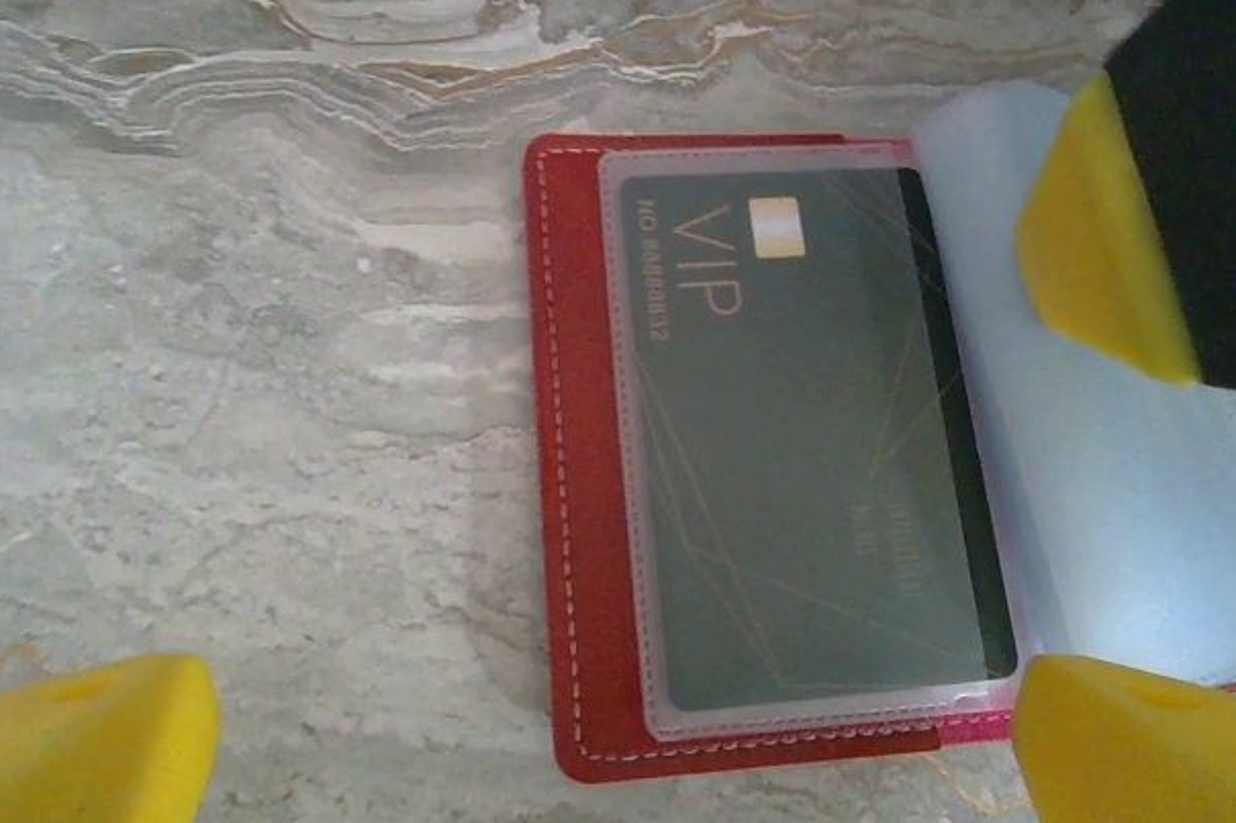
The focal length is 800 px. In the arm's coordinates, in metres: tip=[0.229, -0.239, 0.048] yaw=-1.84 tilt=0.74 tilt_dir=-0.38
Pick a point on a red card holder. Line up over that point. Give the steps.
Red card holder: pixel (577, 521)
Spot straight below the gripper: (594, 686)
Offset right in the picture: about -0.003 m
Offset up in the picture: about 0.024 m
Picture right, in the arm's axes = (cos(yaw), sin(yaw)) = (cos(-1.84), sin(-1.84)) = (-0.266, -0.964)
Picture up, in the arm's axes = (-sin(yaw), cos(yaw)) = (0.964, -0.266)
Move = offset right * picture right + offset up * picture up = -0.003 * (-0.266, -0.964) + 0.024 * (0.964, -0.266) = (0.024, -0.003) m
Target = tip + move = (0.229, -0.239) + (0.024, -0.003) = (0.253, -0.242) m
Distance to move = sqrt(0.024^2 + (-0.003)^2) = 0.024 m
Lined up before moving (within 0.02 m)? 0.024 >= 0.02, so no
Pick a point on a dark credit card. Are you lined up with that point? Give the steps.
Dark credit card: pixel (795, 460)
Spot straight below the gripper: (594, 686)
Offset right in the picture: about 0.031 m
Offset up in the picture: about 0.034 m
Picture right, in the arm's axes = (cos(yaw), sin(yaw)) = (cos(-1.84), sin(-1.84)) = (-0.266, -0.964)
Picture up, in the arm's axes = (-sin(yaw), cos(yaw)) = (0.964, -0.266)
Move = offset right * picture right + offset up * picture up = 0.031 * (-0.266, -0.964) + 0.034 * (0.964, -0.266) = (0.025, -0.039) m
Target = tip + move = (0.229, -0.239) + (0.025, -0.039) = (0.254, -0.278) m
Distance to move = sqrt(0.025^2 + (-0.039)^2) = 0.046 m
Lined up (within 0.02 m)? 0.046 >= 0.02, so no
